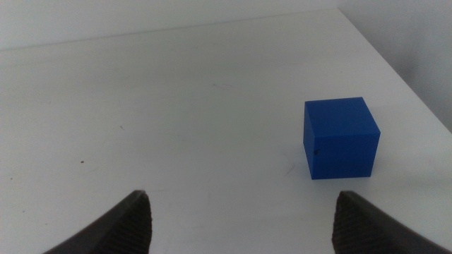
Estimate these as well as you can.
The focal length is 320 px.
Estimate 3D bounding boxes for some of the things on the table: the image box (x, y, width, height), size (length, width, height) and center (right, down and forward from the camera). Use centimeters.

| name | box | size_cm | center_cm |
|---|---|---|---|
| blue cube | [303, 97, 78, 82] | [5.3, 4.8, 5.2] | [9.8, 1.2, 28.6] |

